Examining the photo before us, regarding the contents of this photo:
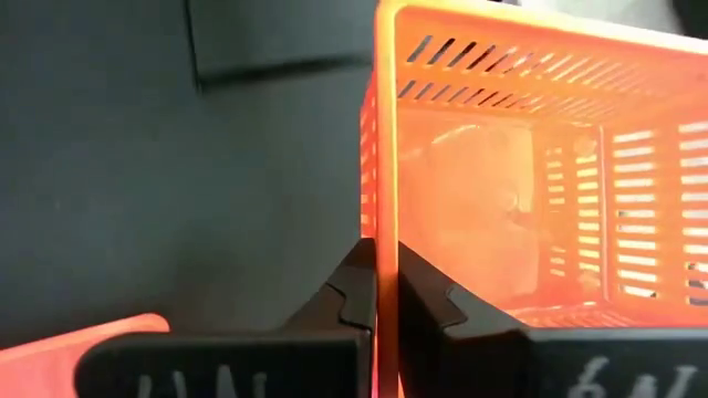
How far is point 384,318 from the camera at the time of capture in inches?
3.24

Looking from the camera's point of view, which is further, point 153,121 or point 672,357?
point 153,121

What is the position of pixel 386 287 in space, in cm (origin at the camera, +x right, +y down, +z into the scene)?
(0.8, 2.0, 8.3)

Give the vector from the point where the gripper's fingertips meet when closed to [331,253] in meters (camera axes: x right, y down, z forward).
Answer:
(-0.024, 0.020, 0.144)

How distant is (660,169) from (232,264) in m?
0.243

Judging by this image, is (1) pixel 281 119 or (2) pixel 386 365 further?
(1) pixel 281 119

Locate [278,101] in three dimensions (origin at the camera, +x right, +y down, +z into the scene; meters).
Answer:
(-0.051, -0.069, 0.254)

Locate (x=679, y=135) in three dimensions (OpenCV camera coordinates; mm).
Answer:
(159, -31, 172)

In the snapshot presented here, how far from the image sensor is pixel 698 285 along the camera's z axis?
169mm

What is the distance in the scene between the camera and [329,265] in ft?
0.824

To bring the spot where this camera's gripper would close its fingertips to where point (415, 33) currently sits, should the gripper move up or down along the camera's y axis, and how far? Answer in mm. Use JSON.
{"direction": "up", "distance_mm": 72}

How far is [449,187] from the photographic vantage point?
7.13 inches

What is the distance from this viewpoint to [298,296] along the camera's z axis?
0.792ft

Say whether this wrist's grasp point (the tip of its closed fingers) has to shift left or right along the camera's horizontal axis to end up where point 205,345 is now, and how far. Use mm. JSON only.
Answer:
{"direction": "left", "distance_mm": 25}

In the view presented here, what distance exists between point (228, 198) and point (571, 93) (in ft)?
0.656

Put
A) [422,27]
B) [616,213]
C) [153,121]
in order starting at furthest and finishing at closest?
1. [153,121]
2. [616,213]
3. [422,27]

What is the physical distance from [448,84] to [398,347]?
0.373 feet

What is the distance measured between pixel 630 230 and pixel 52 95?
33.2cm

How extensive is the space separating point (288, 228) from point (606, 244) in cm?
18.8

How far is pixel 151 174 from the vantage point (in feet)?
0.727

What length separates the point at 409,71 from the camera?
14.3 centimetres

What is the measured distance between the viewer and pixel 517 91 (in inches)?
6.38

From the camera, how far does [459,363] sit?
5.4 centimetres

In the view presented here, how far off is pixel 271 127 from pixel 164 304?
131 mm

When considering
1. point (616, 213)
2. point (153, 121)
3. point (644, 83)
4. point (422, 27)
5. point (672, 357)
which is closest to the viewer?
point (672, 357)

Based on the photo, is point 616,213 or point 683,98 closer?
point 683,98

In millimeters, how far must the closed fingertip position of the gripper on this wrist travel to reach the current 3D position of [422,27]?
73
